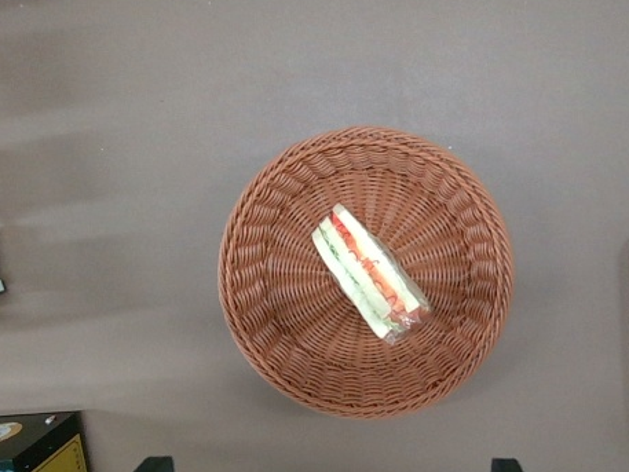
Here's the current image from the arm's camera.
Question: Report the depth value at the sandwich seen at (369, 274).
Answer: about 18.9 in

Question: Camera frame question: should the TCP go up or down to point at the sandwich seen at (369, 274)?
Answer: up

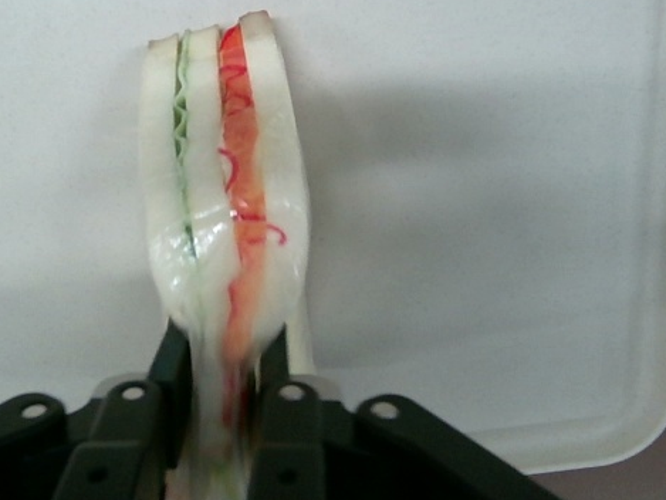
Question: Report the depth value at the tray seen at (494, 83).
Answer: about 8.5 in

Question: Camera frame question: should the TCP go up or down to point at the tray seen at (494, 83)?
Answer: up

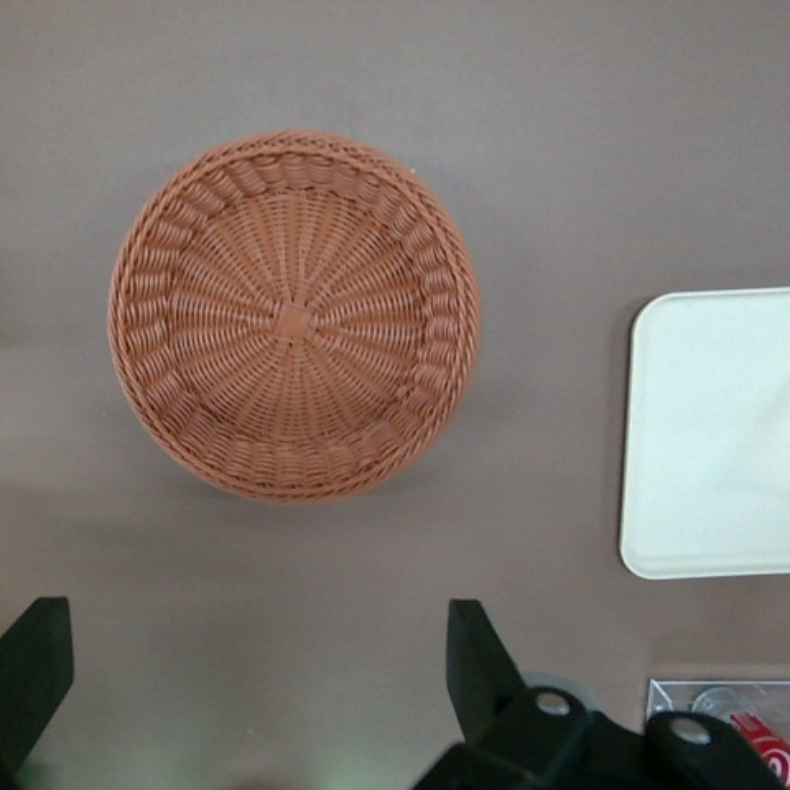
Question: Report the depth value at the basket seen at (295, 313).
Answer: about 21.3 in

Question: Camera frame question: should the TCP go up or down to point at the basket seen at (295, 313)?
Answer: up

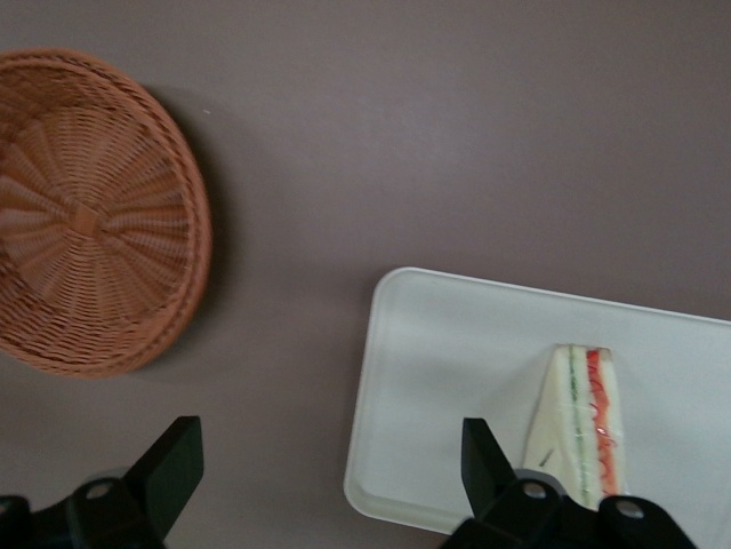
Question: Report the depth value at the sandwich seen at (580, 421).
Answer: about 14.2 in

